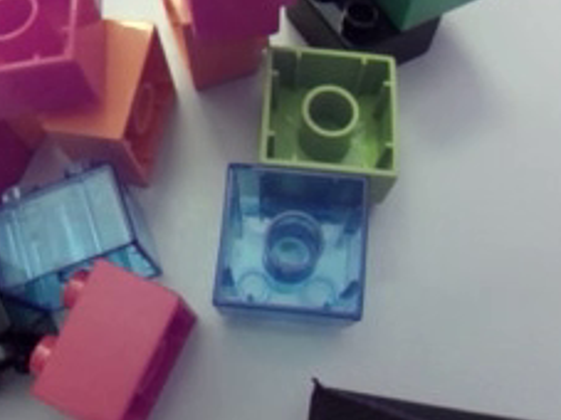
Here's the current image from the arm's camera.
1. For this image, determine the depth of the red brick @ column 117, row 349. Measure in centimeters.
~10.1 cm
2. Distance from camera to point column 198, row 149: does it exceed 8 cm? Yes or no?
yes
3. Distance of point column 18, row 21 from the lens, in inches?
~4.1 in
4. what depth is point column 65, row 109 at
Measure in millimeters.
~116 mm
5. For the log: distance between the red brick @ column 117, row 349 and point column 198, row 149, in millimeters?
~64 mm
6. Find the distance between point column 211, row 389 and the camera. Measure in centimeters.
~13.0 cm
